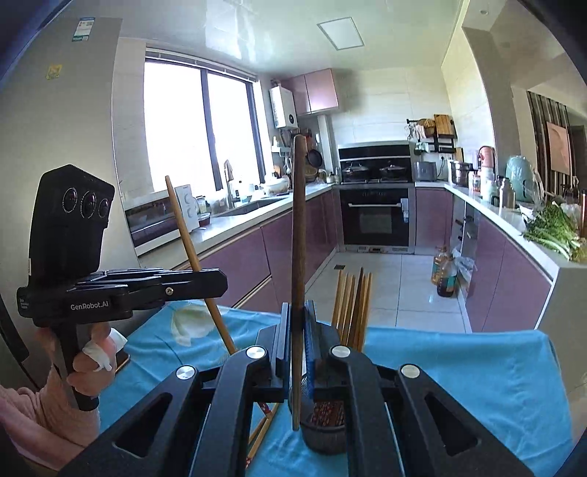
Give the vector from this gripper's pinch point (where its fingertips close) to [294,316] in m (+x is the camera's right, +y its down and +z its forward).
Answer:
(-0.001, -0.005, -0.020)

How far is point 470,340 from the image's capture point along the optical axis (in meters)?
0.281

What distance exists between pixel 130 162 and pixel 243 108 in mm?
1602

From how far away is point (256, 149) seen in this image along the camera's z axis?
2.343 m

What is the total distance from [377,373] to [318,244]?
2125 millimetres

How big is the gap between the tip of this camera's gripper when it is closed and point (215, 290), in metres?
0.056

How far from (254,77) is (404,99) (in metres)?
1.827

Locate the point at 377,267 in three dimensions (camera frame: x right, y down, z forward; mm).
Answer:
(828, 140, 2148)

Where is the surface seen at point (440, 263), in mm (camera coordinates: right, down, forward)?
(1174, 80, 1539)

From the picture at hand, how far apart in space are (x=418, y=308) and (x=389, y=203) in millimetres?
1190

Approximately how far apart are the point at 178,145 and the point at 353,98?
7.266ft

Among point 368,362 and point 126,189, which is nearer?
point 368,362

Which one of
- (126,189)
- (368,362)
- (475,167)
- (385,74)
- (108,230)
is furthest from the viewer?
(385,74)

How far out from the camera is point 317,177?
2.762 m

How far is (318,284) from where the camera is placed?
2030 mm

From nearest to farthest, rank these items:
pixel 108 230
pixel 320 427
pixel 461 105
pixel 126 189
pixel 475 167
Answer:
pixel 320 427, pixel 108 230, pixel 126 189, pixel 475 167, pixel 461 105

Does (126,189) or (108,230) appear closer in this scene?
(108,230)

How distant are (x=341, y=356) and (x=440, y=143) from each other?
296.6cm

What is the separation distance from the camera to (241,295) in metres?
1.158

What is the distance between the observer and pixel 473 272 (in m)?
1.091

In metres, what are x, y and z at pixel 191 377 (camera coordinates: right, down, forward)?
(-0.035, 0.042, 0.062)

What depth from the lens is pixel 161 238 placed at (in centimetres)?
90.3

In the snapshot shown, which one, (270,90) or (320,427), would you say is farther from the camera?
(270,90)

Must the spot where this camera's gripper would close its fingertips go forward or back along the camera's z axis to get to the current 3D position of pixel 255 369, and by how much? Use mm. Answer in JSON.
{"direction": "back", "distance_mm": 58}

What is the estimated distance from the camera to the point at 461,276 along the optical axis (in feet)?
4.427

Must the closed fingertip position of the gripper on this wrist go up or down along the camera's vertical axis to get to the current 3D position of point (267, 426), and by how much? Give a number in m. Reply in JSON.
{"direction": "down", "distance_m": 0.201}

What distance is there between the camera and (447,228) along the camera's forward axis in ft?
6.394
